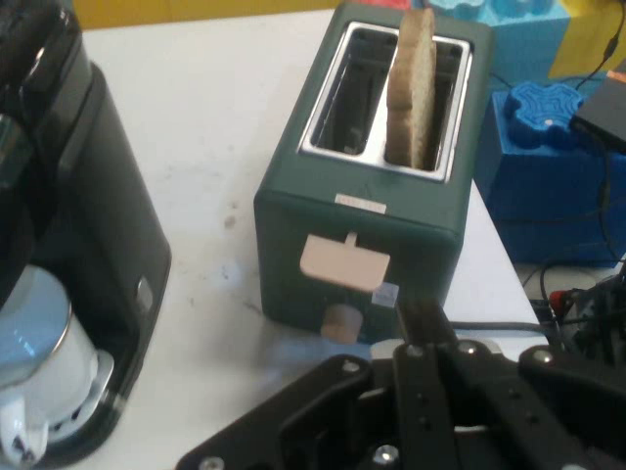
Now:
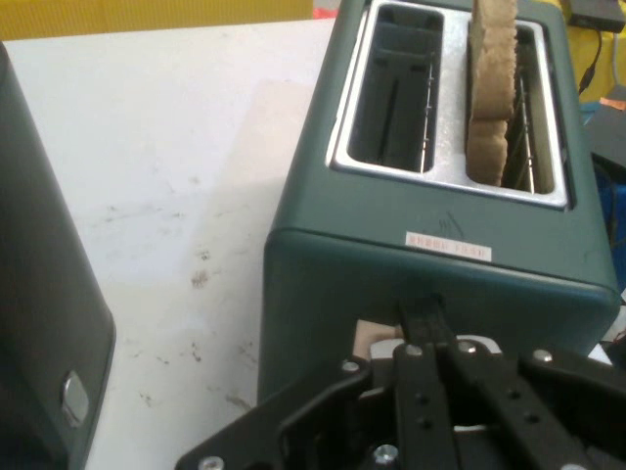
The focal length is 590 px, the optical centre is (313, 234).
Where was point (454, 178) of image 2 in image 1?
[374, 159]
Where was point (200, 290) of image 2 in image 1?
[229, 230]
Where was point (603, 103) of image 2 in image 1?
[610, 76]
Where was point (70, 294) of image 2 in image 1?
[141, 227]
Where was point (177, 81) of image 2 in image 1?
[221, 66]
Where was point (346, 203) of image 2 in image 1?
[303, 175]
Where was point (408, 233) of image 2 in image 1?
[337, 195]
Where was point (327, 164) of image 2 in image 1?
[297, 148]
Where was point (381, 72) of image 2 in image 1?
[359, 74]
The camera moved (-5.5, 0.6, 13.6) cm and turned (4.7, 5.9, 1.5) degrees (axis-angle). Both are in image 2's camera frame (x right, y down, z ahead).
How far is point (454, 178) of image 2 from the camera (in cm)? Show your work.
In image 1: (374, 159)
Lens distortion: small
Corrected for the turn = (374, 159) rotated by (-4.7, -5.9, -1.5) degrees = (311, 207)
Parallax in x = 311 - 454 = -143 px
Pixels from centre = 311 - 313 = -2 px
Depth = (focal length * move right - pixels from centre * move ahead) / parallax = (590 * (-5.5) - (-2) * 13.6) / (-143) = (-3245 - (-27.2)) / (-143) = -3217.8 / (-143) = 22.5 cm
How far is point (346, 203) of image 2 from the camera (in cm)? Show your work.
In image 1: (303, 175)
Lens distortion: small
Corrected for the turn = (303, 175) rotated by (-4.7, -5.9, -1.5) degrees = (241, 224)
Parallax in x = 241 - 346 = -105 px
Pixels from centre = 241 - 313 = -72 px
Depth = (focal length * move right - pixels from centre * move ahead) / parallax = (590 * (-5.5) - (-72) * 13.6) / (-105) = (-3245 - (-979.2)) / (-105) = -2265.8 / (-105) = 21.6 cm
